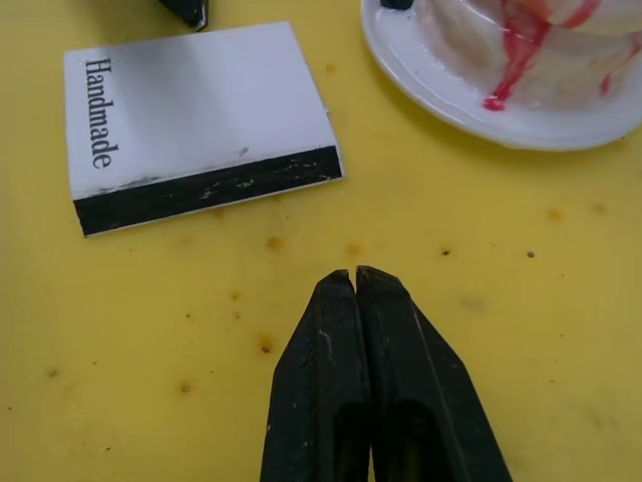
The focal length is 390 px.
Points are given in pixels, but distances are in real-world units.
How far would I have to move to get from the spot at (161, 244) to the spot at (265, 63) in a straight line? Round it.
about 0.08 metres
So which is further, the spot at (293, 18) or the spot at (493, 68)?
the spot at (293, 18)
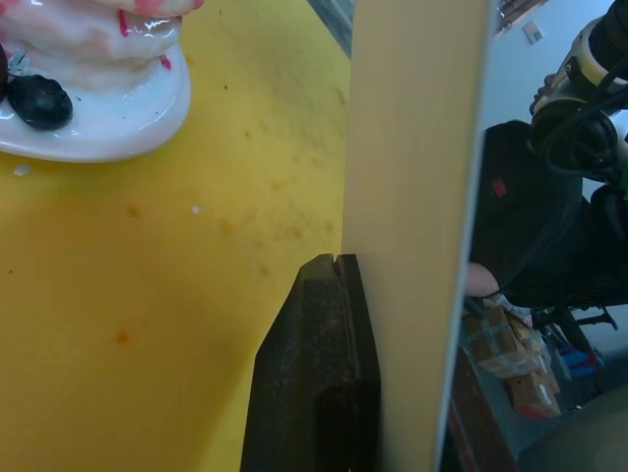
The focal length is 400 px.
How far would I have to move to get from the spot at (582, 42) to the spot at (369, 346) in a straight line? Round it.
about 0.36 metres
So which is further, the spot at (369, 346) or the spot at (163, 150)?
the spot at (163, 150)
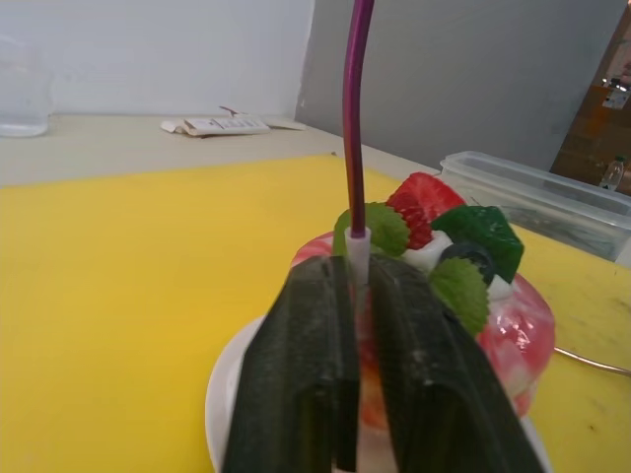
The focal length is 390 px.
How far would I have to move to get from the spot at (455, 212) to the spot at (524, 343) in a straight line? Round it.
about 0.04 metres
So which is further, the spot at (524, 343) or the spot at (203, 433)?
the spot at (203, 433)
